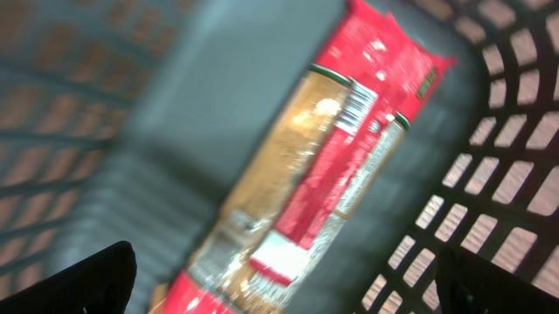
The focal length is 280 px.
**Question:** Along the approach direction, how far is the basket near (198, 64) past the fingertips in millimetres? A rough figure will do.
**Answer:** 172 mm

**Question:** Is the gripper lined up with the basket near (198, 64) to within 40 mm? Reply YES or NO.
**Answer:** NO

